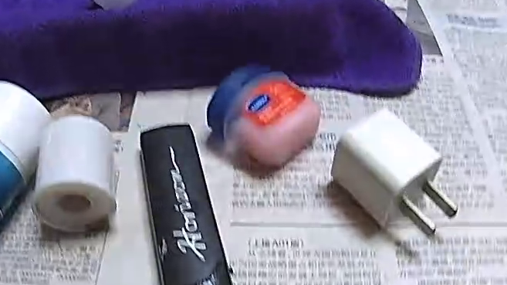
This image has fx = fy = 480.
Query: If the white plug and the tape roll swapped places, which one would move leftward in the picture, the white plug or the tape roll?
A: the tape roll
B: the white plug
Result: B
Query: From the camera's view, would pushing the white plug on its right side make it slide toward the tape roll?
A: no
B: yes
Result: B
